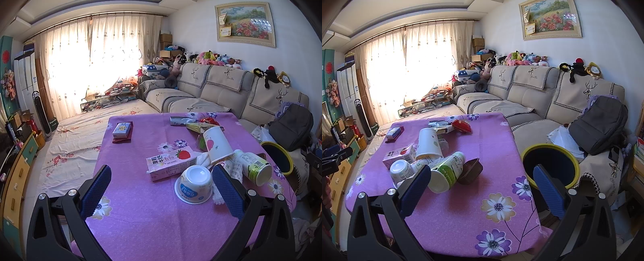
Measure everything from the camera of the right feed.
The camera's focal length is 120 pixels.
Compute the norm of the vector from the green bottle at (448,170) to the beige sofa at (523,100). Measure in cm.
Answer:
I get 147.4 centimeters.
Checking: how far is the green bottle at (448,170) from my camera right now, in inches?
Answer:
The green bottle at (448,170) sits about 8.5 inches away.
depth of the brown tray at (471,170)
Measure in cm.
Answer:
Looks like 25.6 centimeters.
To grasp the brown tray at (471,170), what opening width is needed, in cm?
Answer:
About 4.2 centimeters across.
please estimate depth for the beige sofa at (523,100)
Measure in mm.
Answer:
That's 1481 millimeters.
